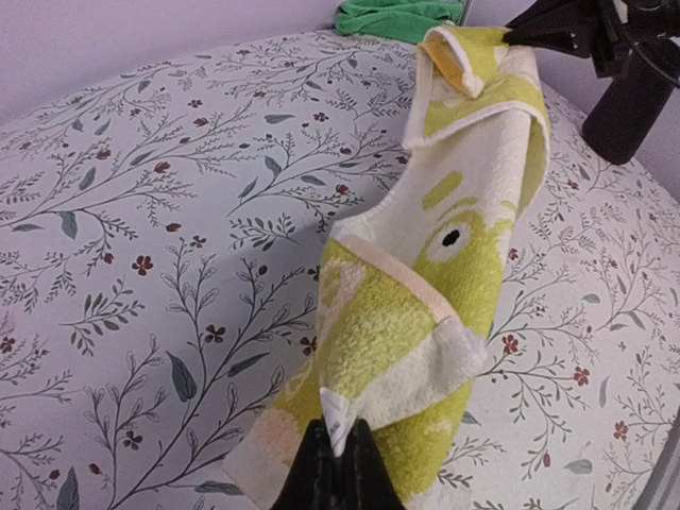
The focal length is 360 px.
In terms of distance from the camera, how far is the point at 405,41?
1.781 ft

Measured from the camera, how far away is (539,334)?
9.85 inches

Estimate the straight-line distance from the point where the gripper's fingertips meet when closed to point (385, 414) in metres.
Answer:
0.01

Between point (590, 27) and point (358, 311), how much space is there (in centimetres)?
28.1

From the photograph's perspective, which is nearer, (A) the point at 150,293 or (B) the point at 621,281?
(A) the point at 150,293

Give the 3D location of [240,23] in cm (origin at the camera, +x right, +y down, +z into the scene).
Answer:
(-14.7, -34.5, 46.6)

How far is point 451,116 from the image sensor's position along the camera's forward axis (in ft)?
0.68

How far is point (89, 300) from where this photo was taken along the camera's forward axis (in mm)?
216

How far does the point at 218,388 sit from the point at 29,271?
18.8 cm

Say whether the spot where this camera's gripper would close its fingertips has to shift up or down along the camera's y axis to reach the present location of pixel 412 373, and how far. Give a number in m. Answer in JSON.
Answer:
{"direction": "up", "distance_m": 0.019}

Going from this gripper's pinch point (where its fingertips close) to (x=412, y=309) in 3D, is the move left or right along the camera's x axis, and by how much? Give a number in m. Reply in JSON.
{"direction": "right", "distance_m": 0.021}

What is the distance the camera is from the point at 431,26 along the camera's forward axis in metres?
0.58

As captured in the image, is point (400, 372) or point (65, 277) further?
point (65, 277)

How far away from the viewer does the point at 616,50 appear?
18.7 centimetres

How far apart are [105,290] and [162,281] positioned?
0.147 feet

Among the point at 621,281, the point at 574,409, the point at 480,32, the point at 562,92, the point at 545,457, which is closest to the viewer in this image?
the point at 545,457

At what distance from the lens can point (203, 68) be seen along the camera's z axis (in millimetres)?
410

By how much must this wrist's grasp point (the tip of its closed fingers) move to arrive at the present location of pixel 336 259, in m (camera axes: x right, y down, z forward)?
(-0.001, -0.049, 0.025)

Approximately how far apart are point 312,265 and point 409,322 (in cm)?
16.8

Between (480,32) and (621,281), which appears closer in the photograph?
(480,32)

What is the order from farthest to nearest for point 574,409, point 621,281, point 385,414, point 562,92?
point 562,92 → point 621,281 → point 574,409 → point 385,414

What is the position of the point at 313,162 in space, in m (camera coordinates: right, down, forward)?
(-0.021, -0.081, 0.325)

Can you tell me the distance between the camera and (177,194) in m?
0.28

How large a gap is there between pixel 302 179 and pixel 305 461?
264mm

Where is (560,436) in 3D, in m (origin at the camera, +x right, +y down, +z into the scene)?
(0.160, 0.133, 0.203)

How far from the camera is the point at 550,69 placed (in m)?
0.57
